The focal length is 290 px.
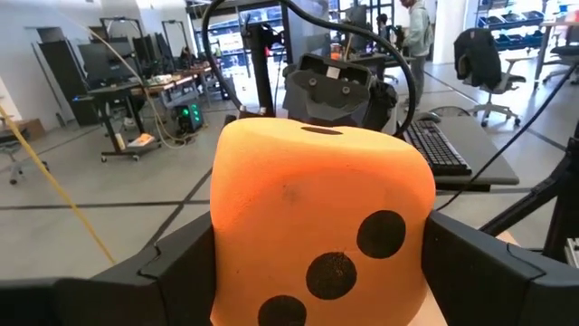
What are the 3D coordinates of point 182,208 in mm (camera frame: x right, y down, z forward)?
(-1006, 393, 2685)

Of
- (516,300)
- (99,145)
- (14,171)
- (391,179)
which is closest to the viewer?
(516,300)

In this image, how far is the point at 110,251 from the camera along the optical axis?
2230 mm

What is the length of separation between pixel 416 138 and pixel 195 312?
1.089m

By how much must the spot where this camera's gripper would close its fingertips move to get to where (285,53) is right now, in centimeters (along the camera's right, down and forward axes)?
(-2.8, -32.8, 69.7)

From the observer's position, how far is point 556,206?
521 mm

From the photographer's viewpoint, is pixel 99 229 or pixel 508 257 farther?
pixel 99 229

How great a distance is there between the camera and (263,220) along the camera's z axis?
0.084m

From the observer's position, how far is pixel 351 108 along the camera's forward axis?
8.41 inches

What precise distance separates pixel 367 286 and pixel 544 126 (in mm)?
4228

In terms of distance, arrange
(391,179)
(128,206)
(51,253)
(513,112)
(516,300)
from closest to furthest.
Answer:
(516,300) → (391,179) → (51,253) → (128,206) → (513,112)

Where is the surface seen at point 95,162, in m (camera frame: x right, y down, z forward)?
(-2.710, -0.046, 4.010)

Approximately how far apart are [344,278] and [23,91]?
6474mm

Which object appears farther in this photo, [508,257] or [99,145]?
[99,145]

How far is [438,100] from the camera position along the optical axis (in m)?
4.142

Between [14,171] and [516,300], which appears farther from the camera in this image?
[14,171]

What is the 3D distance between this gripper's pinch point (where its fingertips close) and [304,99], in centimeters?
12.2

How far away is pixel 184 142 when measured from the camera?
4333 mm

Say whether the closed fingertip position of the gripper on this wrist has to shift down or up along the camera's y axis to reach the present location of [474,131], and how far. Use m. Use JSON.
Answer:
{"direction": "up", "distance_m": 0.147}

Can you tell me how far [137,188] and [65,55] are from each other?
282.1 centimetres

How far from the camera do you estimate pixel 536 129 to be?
3164mm

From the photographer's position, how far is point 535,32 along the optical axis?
4.088 m

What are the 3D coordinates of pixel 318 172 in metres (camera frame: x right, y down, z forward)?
(0.008, 0.002, 0.083)

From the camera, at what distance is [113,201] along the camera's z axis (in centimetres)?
293.7

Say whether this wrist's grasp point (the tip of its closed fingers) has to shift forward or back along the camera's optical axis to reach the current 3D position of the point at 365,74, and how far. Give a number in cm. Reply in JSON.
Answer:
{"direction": "forward", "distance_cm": 12.7}

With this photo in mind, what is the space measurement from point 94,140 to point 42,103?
3.828 feet

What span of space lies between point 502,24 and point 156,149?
533.4 centimetres
